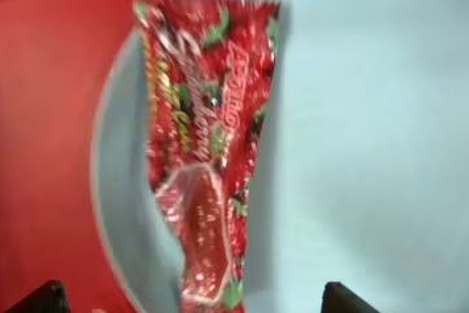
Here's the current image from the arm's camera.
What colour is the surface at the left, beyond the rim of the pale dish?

The surface there is red.

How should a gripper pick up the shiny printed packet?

Gently, without squashing it

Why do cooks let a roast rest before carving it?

Resting helps the meat hold on to its juices when it is cut.

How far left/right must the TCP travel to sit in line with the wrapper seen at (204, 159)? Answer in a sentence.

The side-to-side move that centers the gripper on the wrapper seen at (204, 159) is 4 millimeters right.

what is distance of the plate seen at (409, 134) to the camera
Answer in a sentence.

In camera coordinates, the plate seen at (409, 134) has a depth of 160 millimeters.

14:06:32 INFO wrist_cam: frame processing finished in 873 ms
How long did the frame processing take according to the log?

873 ms

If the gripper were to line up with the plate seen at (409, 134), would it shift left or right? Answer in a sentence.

Relative to the gripper, the plate seen at (409, 134) is on the right.

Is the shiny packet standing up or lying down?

Lying down

